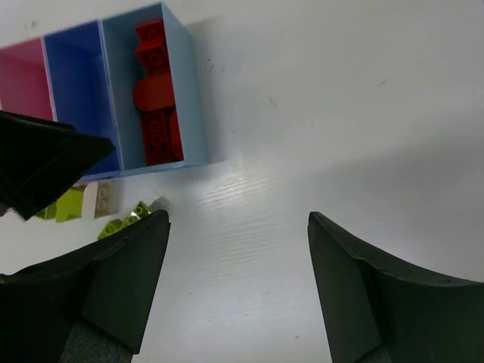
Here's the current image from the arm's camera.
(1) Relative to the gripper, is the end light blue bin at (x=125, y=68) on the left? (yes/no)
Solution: Yes
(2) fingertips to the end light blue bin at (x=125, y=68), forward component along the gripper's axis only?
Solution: 0.231m
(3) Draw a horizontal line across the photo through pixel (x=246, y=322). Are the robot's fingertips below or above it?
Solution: Above
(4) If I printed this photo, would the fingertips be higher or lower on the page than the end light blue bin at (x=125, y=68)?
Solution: Lower
